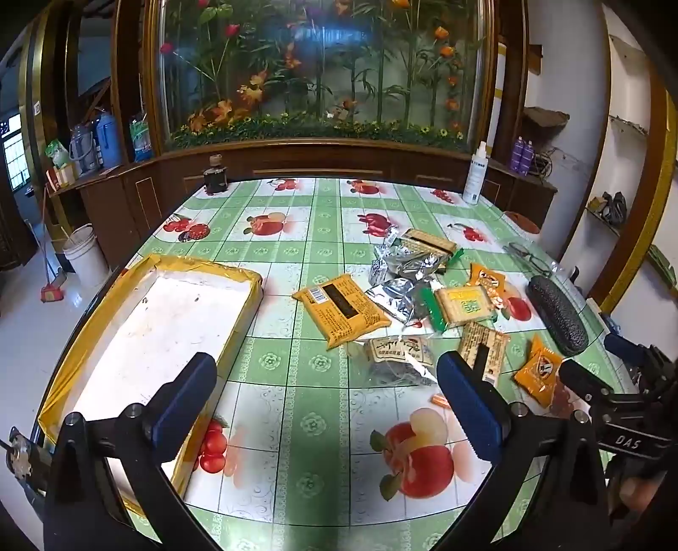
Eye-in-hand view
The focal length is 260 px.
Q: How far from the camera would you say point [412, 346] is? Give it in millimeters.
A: Close to 229 mm.
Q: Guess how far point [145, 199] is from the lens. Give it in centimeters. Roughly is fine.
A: Roughly 119 cm from the viewpoint.
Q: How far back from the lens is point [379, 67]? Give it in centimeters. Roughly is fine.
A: 98 cm.
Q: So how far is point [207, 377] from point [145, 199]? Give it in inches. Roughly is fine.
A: Somewhere around 61 in.
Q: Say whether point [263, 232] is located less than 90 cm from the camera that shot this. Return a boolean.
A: True
